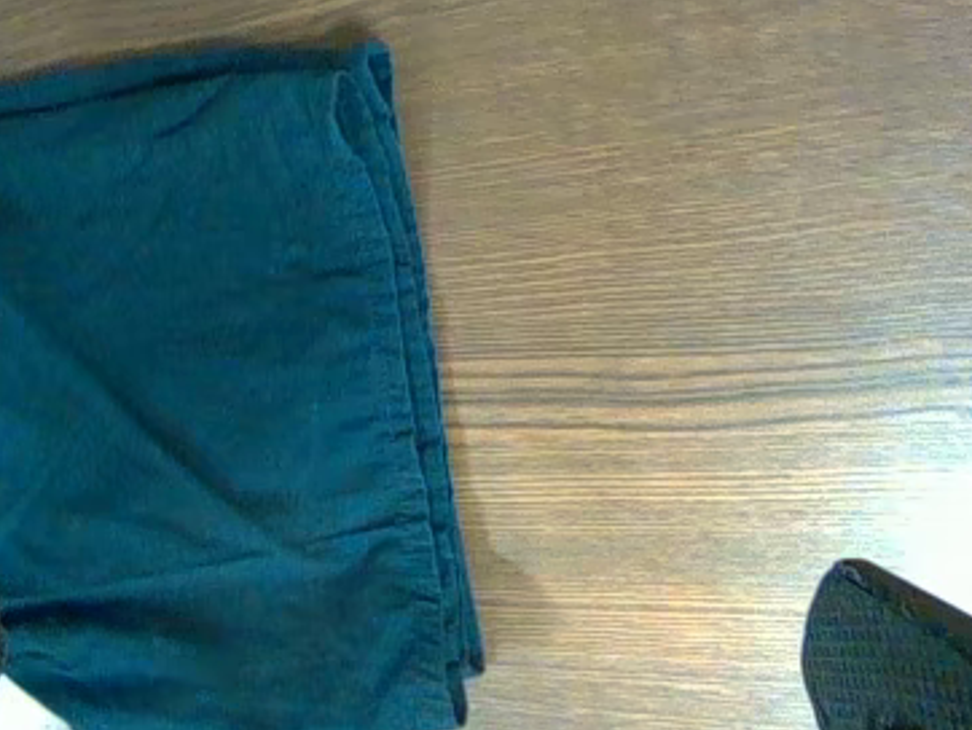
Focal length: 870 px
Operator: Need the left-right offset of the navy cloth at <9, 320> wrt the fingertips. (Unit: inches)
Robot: Looks like 7.5 inches left.
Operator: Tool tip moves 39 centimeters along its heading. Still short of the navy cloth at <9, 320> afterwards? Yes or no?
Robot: no
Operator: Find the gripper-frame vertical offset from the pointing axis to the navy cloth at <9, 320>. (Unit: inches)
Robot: Shift 4.6 inches down.
